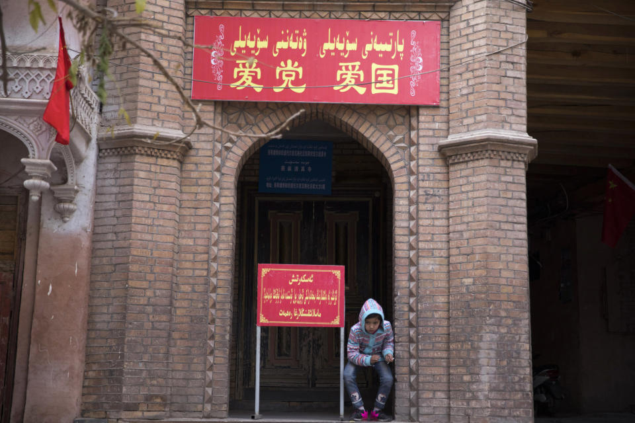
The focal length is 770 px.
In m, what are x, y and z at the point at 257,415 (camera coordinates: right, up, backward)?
(-0.66, -2.25, -8.46)

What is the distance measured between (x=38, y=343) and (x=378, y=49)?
197 inches

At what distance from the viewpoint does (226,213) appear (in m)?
8.80

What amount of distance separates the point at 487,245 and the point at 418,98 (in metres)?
1.90

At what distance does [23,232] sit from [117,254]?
3.79ft

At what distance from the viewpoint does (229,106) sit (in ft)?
29.7

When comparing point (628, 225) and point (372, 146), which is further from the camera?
point (628, 225)

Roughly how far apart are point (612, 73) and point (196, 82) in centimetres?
629

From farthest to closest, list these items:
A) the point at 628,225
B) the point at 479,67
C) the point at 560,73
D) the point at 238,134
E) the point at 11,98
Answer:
the point at 628,225 → the point at 560,73 → the point at 479,67 → the point at 11,98 → the point at 238,134

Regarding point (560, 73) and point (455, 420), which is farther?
point (560, 73)

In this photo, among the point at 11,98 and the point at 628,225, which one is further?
the point at 628,225

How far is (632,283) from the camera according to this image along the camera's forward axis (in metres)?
14.1

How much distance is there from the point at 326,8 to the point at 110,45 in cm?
446

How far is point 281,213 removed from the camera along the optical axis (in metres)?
11.7

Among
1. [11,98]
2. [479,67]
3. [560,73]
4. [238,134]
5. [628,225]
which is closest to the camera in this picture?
[238,134]

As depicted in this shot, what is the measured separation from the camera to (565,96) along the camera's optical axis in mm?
11992

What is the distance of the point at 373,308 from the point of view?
847cm

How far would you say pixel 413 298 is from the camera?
858 cm

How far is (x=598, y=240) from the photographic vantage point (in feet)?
47.8

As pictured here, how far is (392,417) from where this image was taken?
8555mm

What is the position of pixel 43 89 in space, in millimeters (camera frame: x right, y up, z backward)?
(-2639, 1175, -7395)

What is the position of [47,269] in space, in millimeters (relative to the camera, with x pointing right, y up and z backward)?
(-2929, -627, -8328)

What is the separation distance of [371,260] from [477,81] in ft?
12.3
